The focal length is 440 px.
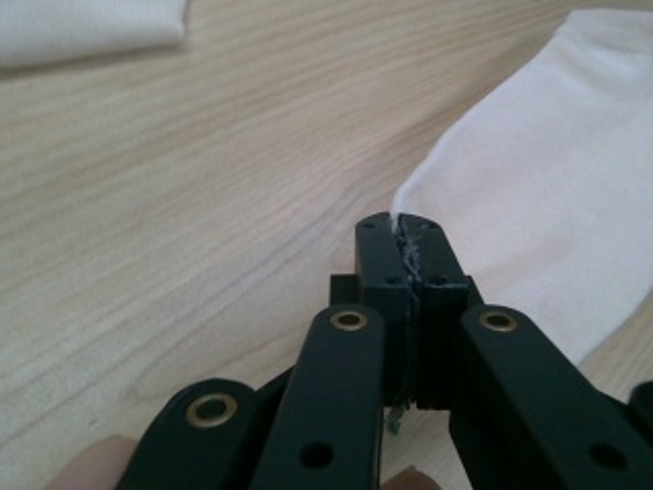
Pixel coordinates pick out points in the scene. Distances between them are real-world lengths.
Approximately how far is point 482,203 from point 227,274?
0.261ft

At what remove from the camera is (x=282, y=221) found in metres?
0.127

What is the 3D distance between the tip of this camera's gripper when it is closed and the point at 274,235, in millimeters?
34

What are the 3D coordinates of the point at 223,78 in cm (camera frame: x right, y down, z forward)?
(-3.3, -5.4, 14.5)

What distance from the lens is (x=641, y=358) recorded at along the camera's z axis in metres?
0.134

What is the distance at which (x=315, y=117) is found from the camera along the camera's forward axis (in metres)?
0.147

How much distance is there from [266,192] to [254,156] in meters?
0.013

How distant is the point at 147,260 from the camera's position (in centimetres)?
11.4

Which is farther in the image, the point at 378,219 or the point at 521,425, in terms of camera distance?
the point at 378,219

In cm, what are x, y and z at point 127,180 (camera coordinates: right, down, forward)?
(-5.3, -1.7, 12.2)

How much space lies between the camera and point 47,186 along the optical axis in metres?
0.116

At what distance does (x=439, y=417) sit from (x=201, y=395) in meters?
0.066

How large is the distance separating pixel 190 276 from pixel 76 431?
41mm

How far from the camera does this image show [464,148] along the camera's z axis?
5.51 inches

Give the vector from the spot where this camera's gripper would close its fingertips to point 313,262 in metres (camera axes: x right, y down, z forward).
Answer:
(-0.020, -0.003, 0.011)

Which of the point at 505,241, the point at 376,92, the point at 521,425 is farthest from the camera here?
the point at 376,92

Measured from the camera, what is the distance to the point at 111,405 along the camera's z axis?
0.098 metres

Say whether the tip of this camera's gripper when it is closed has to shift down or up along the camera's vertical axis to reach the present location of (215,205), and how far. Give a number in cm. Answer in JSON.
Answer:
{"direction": "up", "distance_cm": 1.9}

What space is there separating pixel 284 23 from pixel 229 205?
80mm

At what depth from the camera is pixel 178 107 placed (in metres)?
0.136

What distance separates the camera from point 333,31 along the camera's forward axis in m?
0.167

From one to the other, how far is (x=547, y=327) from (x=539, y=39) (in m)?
0.149

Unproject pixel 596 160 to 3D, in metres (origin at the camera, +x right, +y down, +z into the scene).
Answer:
(0.100, -0.031, 0.158)

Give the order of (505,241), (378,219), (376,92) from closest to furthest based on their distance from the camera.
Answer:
1. (378,219)
2. (505,241)
3. (376,92)

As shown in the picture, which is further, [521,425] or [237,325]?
[237,325]

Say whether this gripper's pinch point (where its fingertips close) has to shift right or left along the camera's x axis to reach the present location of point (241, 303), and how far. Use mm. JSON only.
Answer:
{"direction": "left", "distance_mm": 37}

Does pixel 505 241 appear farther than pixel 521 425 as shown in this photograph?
Yes
